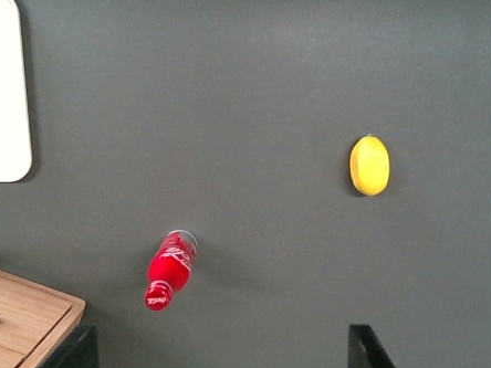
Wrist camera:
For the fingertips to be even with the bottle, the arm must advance 35 centimeters.
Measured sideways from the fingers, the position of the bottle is 8 centimeters left.
